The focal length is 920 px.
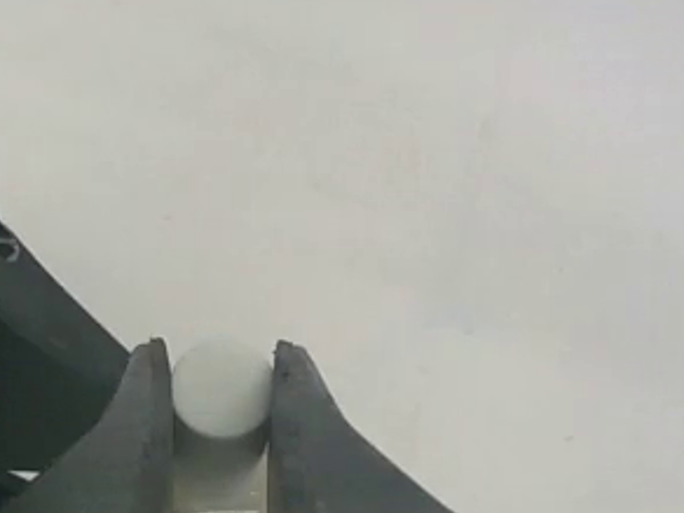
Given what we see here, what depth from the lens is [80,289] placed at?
19.62 inches

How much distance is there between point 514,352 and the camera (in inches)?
20.83

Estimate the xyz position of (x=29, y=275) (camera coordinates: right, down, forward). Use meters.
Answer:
(-0.051, 0.003, 0.145)

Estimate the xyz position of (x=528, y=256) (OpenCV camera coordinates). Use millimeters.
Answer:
(109, 0, 559)

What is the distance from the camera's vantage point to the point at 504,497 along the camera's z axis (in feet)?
1.610

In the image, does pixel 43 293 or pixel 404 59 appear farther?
pixel 404 59

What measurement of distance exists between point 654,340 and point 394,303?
0.500 feet

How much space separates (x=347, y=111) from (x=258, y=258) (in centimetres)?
12.1

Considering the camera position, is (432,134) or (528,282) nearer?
(528,282)

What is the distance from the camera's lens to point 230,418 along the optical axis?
130mm

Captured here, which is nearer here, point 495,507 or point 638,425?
point 495,507

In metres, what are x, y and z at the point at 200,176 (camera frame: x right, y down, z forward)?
(-0.086, -0.048, 0.543)

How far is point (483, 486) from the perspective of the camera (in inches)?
19.34

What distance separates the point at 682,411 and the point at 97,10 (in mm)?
431

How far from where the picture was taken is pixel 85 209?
520mm

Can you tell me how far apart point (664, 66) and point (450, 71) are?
0.492 ft

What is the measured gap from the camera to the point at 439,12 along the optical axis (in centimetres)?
63.3

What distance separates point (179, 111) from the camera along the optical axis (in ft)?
1.841

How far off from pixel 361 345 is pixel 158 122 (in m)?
0.185

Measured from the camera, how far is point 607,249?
57.2 cm

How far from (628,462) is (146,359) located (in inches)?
17.01

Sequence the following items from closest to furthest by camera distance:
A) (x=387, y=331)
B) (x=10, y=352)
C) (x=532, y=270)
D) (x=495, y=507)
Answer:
(x=10, y=352), (x=495, y=507), (x=387, y=331), (x=532, y=270)

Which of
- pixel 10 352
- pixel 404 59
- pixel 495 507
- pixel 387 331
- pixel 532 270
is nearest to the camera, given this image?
pixel 10 352
